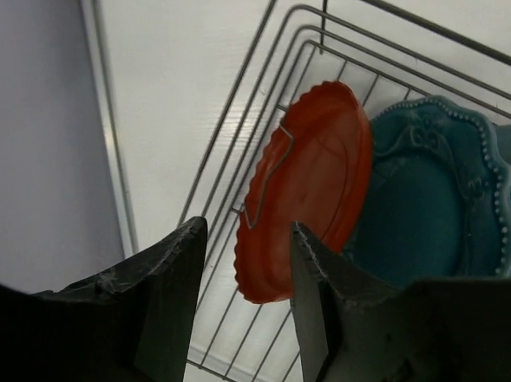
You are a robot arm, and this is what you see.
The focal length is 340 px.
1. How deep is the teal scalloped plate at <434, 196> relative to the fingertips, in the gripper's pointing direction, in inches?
The teal scalloped plate at <434, 196> is 1.8 inches ahead.
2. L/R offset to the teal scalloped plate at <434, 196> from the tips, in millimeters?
111 millimeters right to line up with the teal scalloped plate at <434, 196>.
